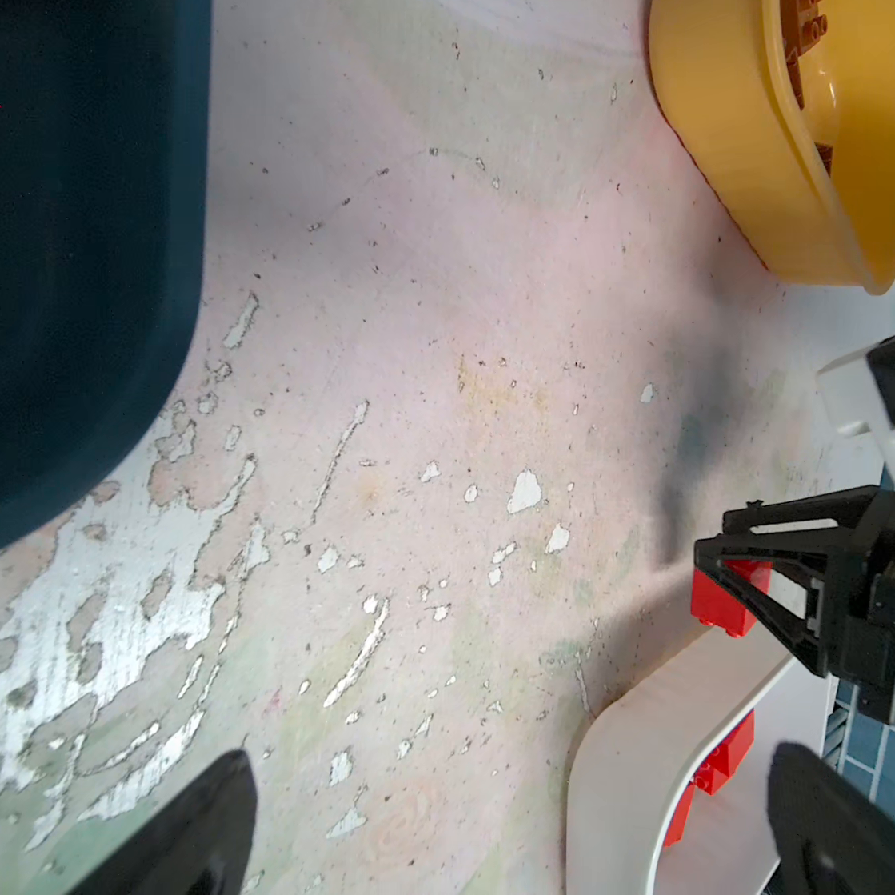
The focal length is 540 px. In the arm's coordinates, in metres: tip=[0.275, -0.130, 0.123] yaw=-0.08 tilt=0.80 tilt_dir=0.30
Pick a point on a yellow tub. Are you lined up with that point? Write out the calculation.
Yellow tub: pixel (826, 229)
Going straight down, the gripper lands at: (276, 562)
Offset right in the picture: about 0.272 m
Offset up in the picture: about 0.117 m
Picture right, in the arm's axes = (cos(yaw), sin(yaw)) = (cos(-0.08), sin(-0.08)) = (0.997, -0.080)
Picture up, in the arm's axes = (-sin(yaw), cos(yaw)) = (0.080, 0.997)
Move = offset right * picture right + offset up * picture up = 0.272 * (0.997, -0.080) + 0.117 * (0.080, 0.997) = (0.281, 0.095) m
New position = tip + move = (0.275, -0.130) + (0.281, 0.095) = (0.556, -0.035) m
Distance to move = sqrt(0.281^2 + 0.095^2) = 0.297 m
Lined up (within 0.02 m)? 0.297 >= 0.02, so no
